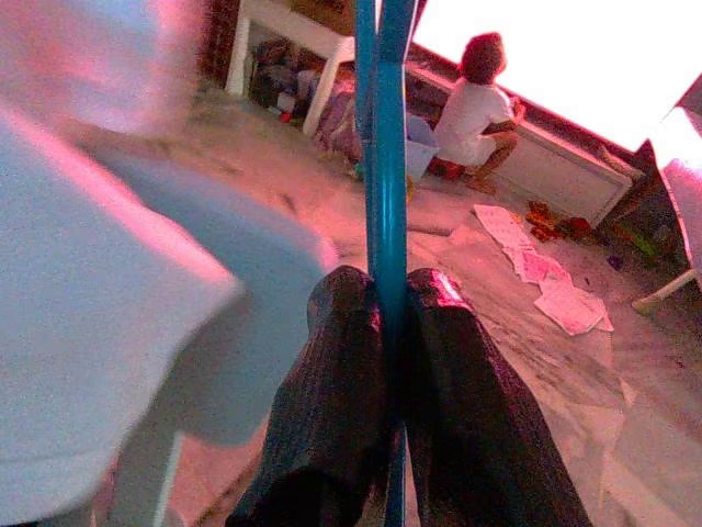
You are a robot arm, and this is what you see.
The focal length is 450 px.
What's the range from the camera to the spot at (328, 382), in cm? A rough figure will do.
6 cm
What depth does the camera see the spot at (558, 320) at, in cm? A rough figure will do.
143 cm
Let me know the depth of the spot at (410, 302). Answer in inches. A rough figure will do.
3 in
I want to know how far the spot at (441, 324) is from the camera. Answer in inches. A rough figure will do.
3 in
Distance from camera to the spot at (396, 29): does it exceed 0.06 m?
yes
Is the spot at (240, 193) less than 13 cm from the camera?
no
